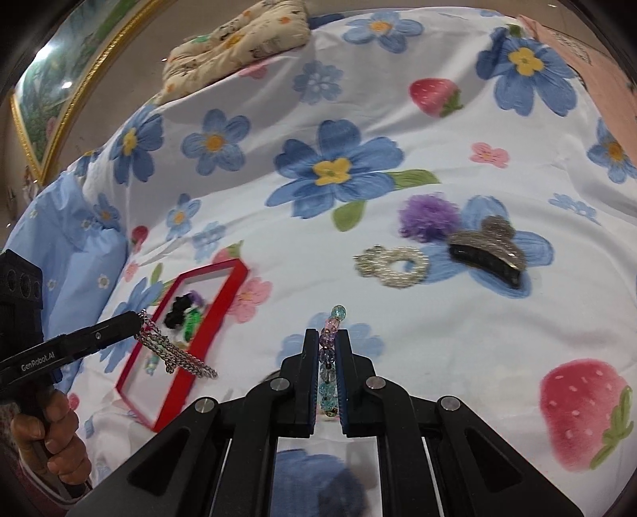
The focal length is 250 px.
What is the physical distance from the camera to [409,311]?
0.722 ft

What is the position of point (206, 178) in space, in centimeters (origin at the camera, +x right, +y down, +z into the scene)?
(-29.5, -23.8, 53.4)

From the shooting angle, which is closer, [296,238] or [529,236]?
[529,236]

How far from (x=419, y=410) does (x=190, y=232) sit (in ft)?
2.052

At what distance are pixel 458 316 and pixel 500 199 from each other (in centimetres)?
19.6

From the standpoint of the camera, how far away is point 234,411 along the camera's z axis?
6.8 cm

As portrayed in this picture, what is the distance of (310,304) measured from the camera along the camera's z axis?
279 mm

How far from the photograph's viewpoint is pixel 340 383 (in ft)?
0.285

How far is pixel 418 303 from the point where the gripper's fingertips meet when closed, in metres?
0.128

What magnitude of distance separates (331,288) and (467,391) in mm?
183

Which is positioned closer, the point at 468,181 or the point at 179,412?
the point at 179,412

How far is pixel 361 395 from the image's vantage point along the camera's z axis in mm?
77

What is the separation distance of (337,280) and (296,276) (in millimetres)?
62

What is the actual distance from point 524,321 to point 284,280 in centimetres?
28.4

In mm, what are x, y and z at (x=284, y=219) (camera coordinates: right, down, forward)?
(-70, -95, 426)

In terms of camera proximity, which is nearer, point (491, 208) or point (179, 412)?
point (179, 412)

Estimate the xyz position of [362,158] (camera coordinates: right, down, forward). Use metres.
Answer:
(0.079, -0.230, 0.448)

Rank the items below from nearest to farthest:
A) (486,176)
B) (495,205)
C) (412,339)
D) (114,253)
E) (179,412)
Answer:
(412,339), (179,412), (495,205), (486,176), (114,253)

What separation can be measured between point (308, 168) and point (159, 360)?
0.476 metres

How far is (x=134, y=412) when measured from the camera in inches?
9.47

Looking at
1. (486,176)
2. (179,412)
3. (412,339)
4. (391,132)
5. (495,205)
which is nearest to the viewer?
(412,339)

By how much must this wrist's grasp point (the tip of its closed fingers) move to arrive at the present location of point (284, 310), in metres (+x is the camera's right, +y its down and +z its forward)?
(-0.049, 0.009, 0.161)

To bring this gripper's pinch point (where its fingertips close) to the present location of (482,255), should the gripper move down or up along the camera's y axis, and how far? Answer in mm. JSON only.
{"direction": "up", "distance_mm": 54}

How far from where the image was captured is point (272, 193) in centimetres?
50.3

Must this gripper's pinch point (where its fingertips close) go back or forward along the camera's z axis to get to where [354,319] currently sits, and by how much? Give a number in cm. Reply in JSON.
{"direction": "forward", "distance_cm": 11.2}

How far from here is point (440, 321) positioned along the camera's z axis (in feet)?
0.653

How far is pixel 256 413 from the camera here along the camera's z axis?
0.208ft
